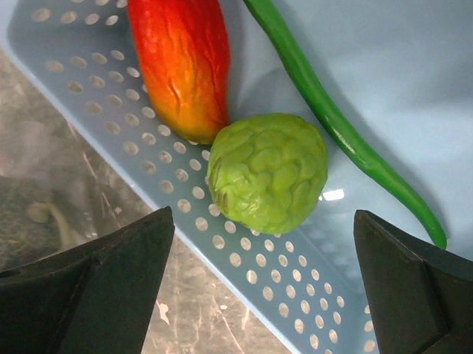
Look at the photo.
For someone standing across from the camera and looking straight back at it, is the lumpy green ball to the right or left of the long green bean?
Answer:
Right.
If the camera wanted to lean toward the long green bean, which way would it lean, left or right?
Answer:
Right.
